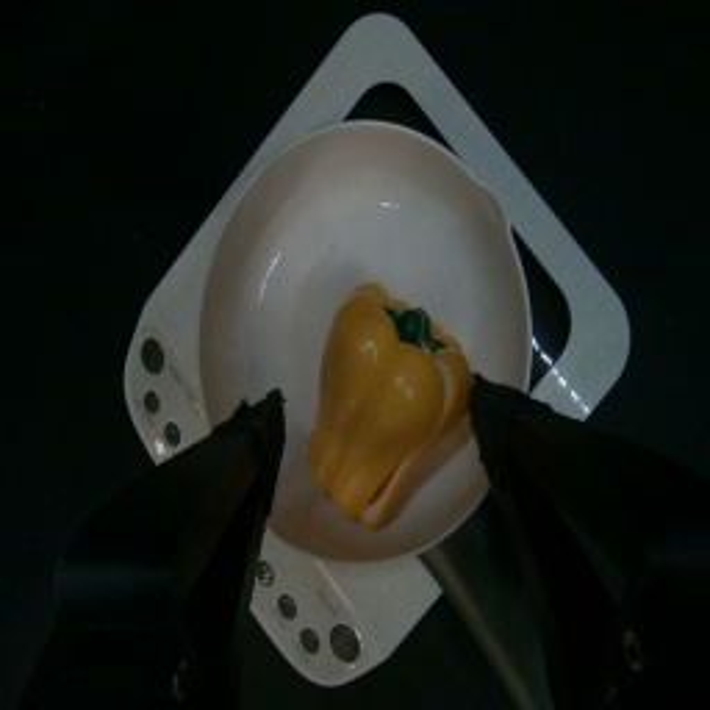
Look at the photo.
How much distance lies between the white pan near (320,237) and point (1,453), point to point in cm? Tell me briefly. Straight-line distance, the white pan near (320,237) to point (1,453): 19.8 centimeters.
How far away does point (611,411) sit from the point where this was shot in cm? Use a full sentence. In camera coordinates, point (611,411) has a depth of 19.3 centimeters.
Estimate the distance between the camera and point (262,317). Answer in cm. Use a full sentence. Point (262,317) lies at roughly 19.4 centimeters from the camera.
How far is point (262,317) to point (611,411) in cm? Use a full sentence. In the real scene, point (262,317) and point (611,411) are separated by 15.9 centimeters, point to point.
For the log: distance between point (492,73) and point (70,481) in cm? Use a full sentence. A straight line from point (492,73) to point (70,481) would be 26.3 centimeters long.
